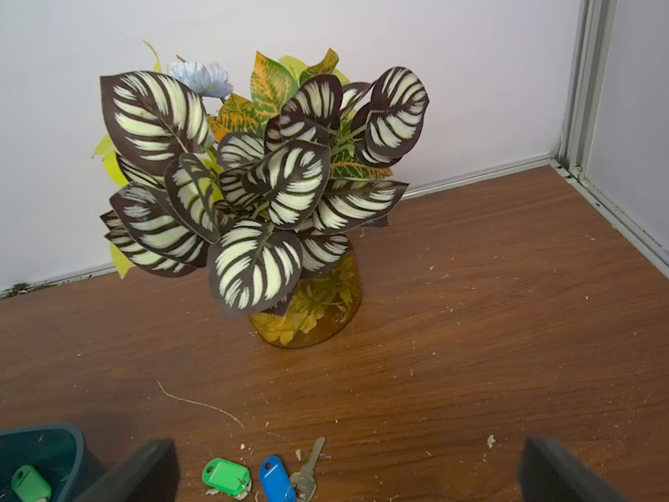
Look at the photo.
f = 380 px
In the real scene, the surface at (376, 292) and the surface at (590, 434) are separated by 25cm, point to point.
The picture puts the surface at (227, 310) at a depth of 21cm.
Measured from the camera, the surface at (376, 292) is 47cm away.
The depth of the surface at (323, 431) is 35cm.
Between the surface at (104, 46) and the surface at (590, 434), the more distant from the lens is the surface at (104, 46).
